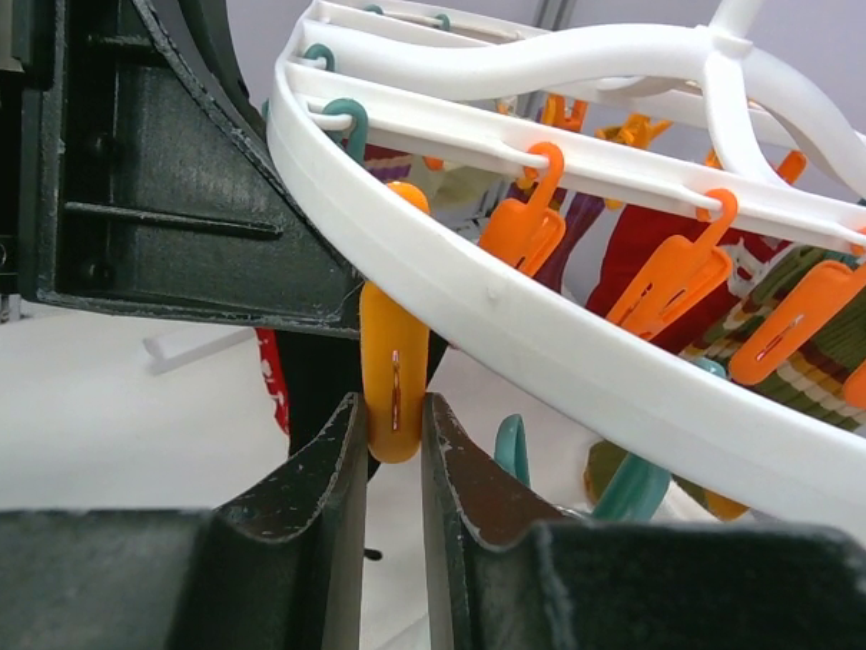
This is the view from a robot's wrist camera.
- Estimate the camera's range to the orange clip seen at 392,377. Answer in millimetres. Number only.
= 128
